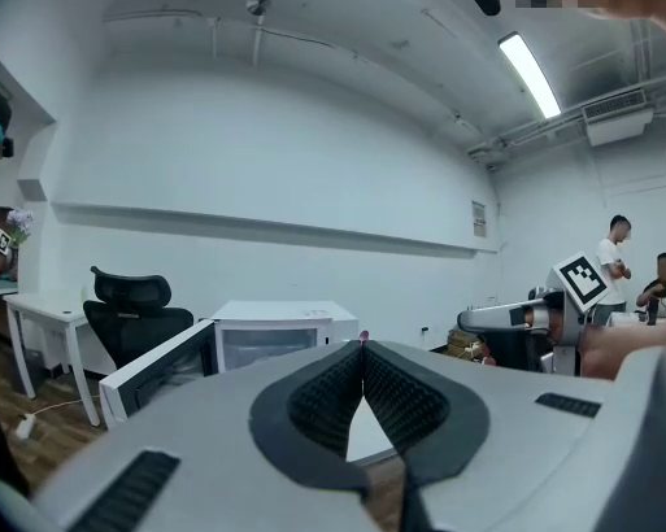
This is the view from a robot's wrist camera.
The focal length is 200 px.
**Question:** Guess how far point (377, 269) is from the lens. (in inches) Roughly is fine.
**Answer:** 78 in.

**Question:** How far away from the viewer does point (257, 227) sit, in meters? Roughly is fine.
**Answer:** 1.58 m.

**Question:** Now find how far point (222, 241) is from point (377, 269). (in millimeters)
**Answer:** 1439 mm.

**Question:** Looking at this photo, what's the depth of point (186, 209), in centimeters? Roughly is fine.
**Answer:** 126 cm.

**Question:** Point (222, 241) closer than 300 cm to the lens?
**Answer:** Yes.

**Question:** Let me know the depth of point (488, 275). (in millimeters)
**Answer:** 2678 mm.

